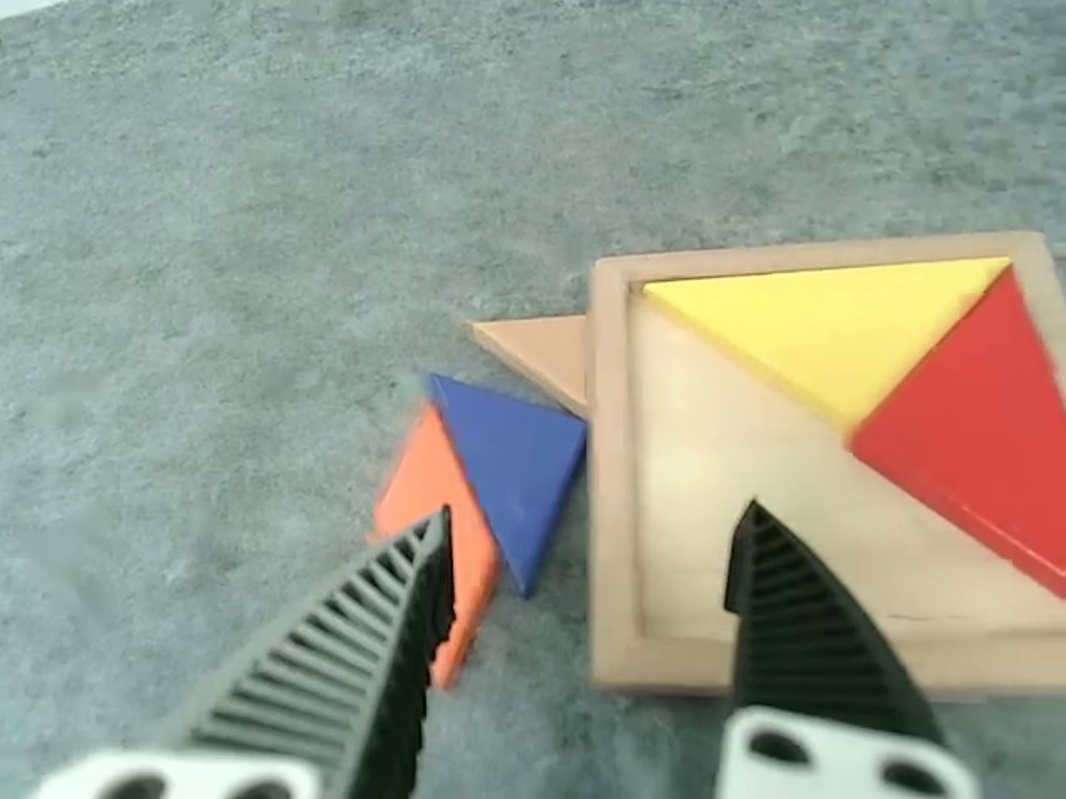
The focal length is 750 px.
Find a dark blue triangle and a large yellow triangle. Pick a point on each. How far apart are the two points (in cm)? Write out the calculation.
Dark blue triangle: pixel (520, 450), depth ≈ 19.5 cm
Large yellow triangle: pixel (835, 333), depth ≈ 19.8 cm
Difference across the image ≈ 8.8 cm
Depth difference = 19.8 - 19.5 = 0.3 cm
Distance = sqrt(difference across the image^2 + depth difference^2) = sqrt(8.8^2 + 0.3^2) = 8.8 cm
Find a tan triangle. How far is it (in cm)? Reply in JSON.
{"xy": [542, 348], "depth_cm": 20.9}
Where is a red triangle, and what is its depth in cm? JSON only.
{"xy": [968, 433], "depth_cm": 17.7}
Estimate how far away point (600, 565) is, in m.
0.177
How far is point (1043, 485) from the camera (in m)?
0.168
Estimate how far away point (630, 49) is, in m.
0.274
